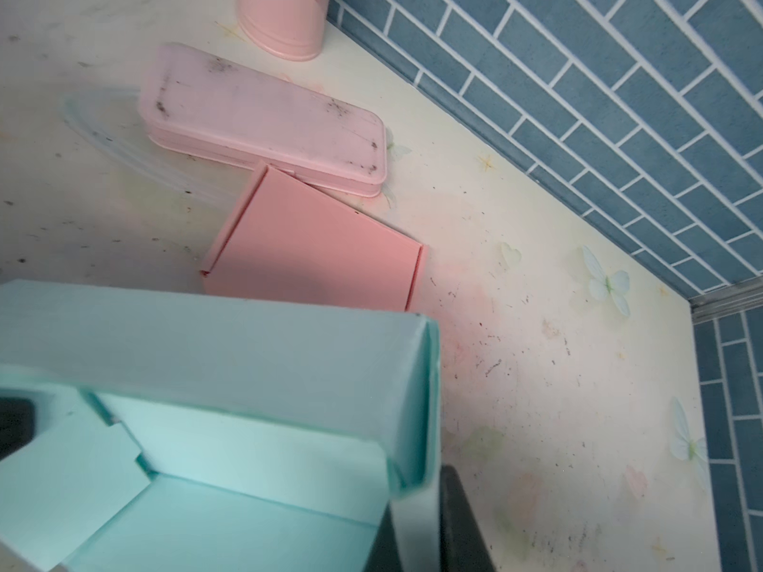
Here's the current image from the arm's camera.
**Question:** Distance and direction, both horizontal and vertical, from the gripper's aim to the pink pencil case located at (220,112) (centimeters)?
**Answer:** In the wrist camera view, aligning the jaws with the pink pencil case located at (220,112) takes a move of 17 centimeters to the left and 10 centimeters up.

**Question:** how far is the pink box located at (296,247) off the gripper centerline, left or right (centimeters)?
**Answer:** The lateral shift required before the jaws line up with the pink box located at (296,247) is 10 centimeters to the left.

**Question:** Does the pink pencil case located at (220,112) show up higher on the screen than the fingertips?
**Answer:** Yes.

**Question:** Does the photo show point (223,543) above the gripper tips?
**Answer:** No.

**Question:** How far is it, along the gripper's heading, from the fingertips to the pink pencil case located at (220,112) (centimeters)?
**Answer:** Depth-wise, along the approach, the pink pencil case located at (220,112) lies in front of the fingers by 25 centimeters.

